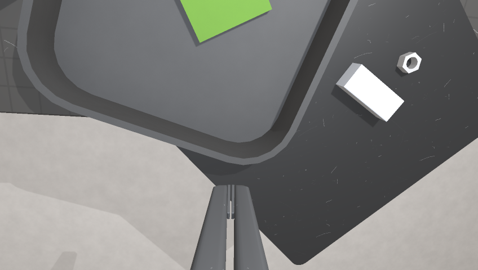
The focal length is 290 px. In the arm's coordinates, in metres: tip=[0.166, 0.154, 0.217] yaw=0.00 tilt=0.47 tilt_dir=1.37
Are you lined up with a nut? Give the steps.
Nut: pixel (413, 64)
Going straight down, the gripper lands at: (215, 105)
Offset right in the picture ≈ 0.216 m
Offset up in the picture ≈ 0.046 m
Picture right, in the arm's axes = (cos(yaw), sin(yaw)) = (cos(0.00), sin(0.00)) = (1.000, 0.000)
Picture up, in the arm's axes = (-sin(yaw), cos(yaw)) = (0.000, 1.000)
Move = offset right × picture right + offset up × picture up = 0.216 × (1.000, 0.000) + 0.046 × (0.000, 1.000) = (0.216, 0.046) m
Target = tip + move = (0.166, 0.154) + (0.216, 0.046) = (0.382, 0.200) m
Length of the move = √(0.216² + 0.046²) = 0.221 m
Lined up (within 0.02 m)? 0.221 ≥ 0.02, so no
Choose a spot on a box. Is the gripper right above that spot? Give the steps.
Box: pixel (370, 91)
Going straight down, the gripper lands at: (215, 105)
Offset right in the picture ≈ 0.161 m
Offset up in the picture ≈ 0.018 m
Picture right, in the arm's axes = (cos(yaw), sin(yaw)) = (cos(0.00), sin(0.00)) = (1.000, 0.000)
Picture up, in the arm's axes = (-sin(yaw), cos(yaw)) = (0.000, 1.000)
Move = offset right × picture right + offset up × picture up = 0.161 × (1.000, 0.000) + 0.018 × (0.000, 1.000) = (0.161, 0.018) m
Target = tip + move = (0.166, 0.154) + (0.161, 0.018) = (0.327, 0.172) m
Length of the move = √(0.161² + 0.018²) = 0.162 m
Lined up (within 0.02 m)? 0.162 ≥ 0.02, so no
